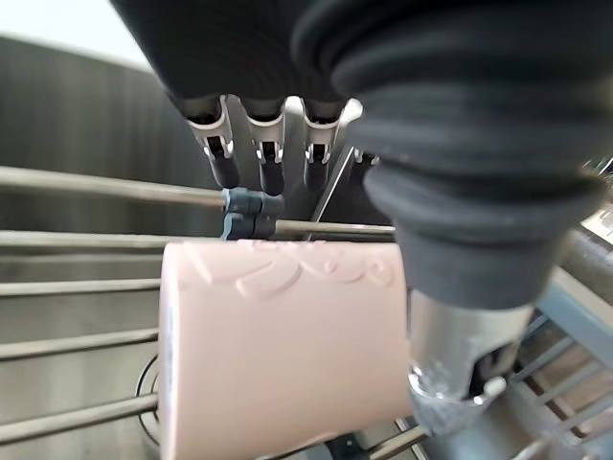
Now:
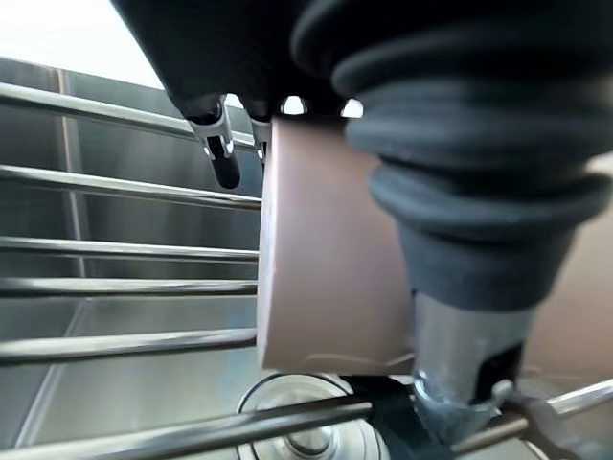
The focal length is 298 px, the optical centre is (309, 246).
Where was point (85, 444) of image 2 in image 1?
out of view
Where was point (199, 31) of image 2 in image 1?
on the gripper
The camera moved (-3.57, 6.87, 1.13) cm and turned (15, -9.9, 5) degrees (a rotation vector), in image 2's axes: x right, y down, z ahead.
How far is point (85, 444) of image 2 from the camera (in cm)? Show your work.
In image 1: out of view, so can't triangulate
Depth ≈ 7.2 cm
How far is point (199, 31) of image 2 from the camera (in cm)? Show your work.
In image 1: it moves with the camera, so can't triangulate
Depth ≈ 6.7 cm
